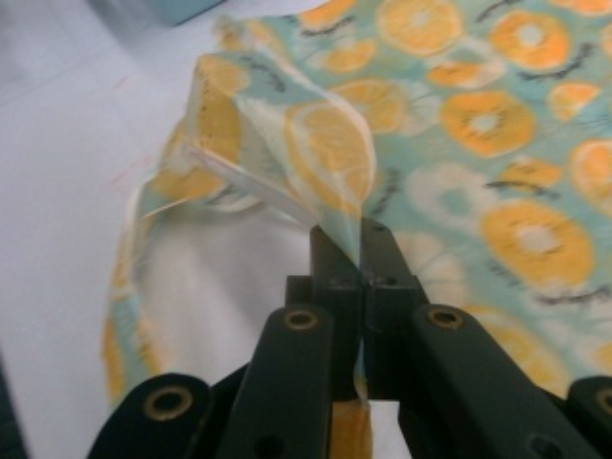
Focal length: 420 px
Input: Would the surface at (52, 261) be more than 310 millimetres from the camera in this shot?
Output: no
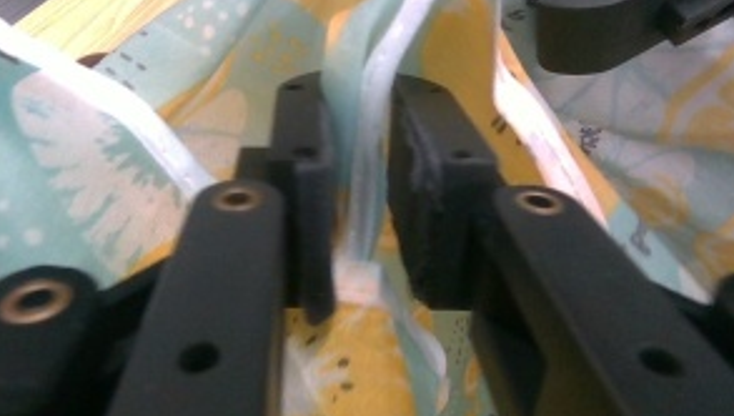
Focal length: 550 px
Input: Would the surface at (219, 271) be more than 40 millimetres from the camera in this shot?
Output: yes
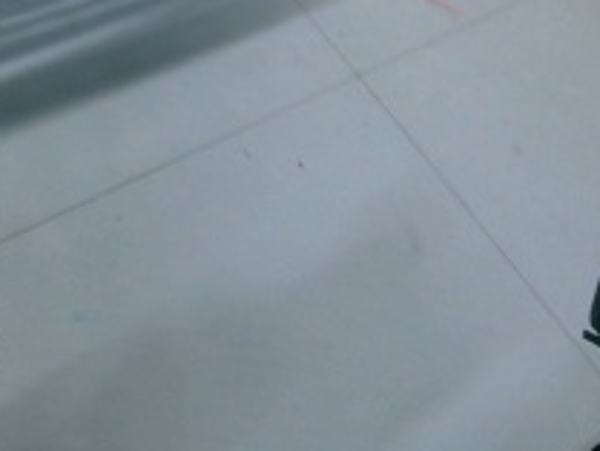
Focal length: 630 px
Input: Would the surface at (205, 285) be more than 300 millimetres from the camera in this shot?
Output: no
